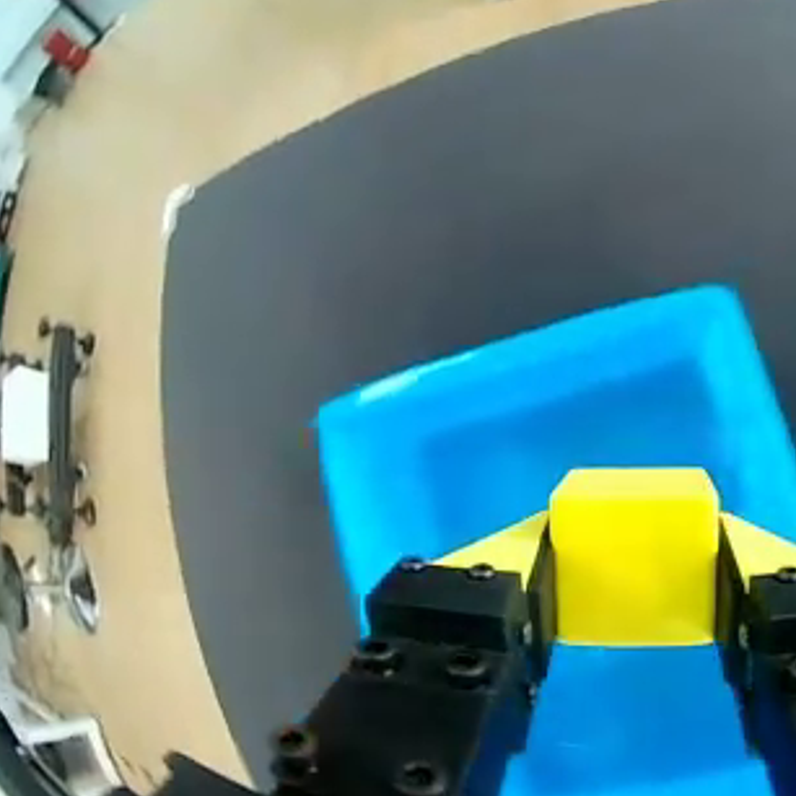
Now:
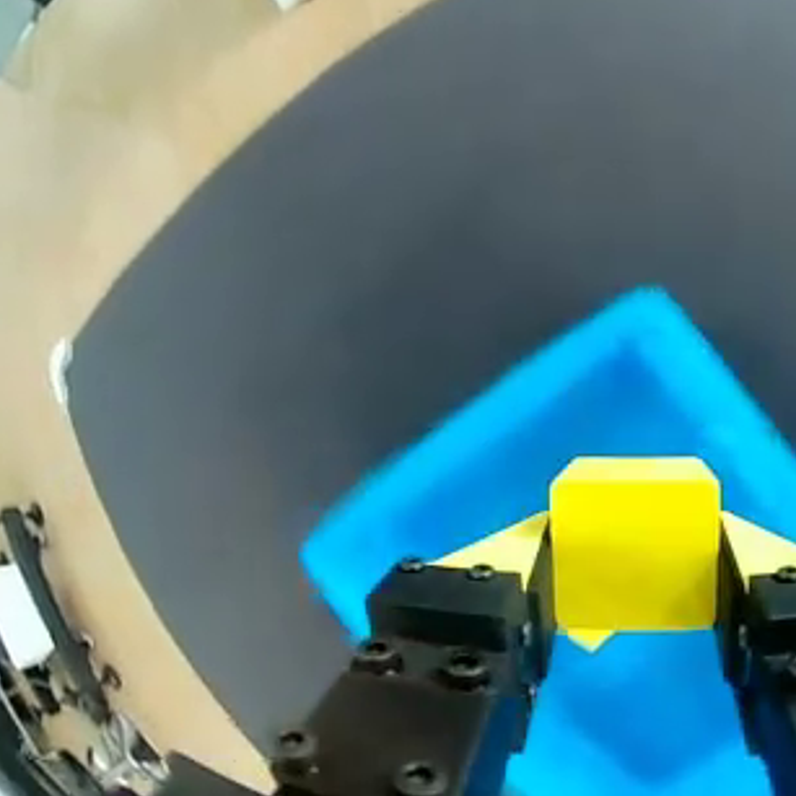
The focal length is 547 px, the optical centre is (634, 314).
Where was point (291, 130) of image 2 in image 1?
[462, 77]
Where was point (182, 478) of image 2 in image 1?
[244, 329]
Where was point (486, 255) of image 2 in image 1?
[593, 233]
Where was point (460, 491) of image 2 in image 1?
[487, 430]
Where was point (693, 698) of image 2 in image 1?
[617, 721]
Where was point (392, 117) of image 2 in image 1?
[553, 94]
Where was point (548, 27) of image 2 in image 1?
[713, 60]
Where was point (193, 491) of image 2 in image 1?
[248, 344]
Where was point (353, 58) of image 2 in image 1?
[536, 35]
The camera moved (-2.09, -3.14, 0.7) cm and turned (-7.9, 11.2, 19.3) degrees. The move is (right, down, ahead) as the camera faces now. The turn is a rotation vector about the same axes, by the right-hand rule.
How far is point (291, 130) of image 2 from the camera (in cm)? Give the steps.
Match in image 1: (462, 77)
Lens distortion: too large to triangulate
Estimated depth ~ 25.7 cm
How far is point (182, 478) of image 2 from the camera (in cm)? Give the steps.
Match in image 1: (244, 329)
Lens distortion: too large to triangulate
Estimated depth ~ 22.7 cm
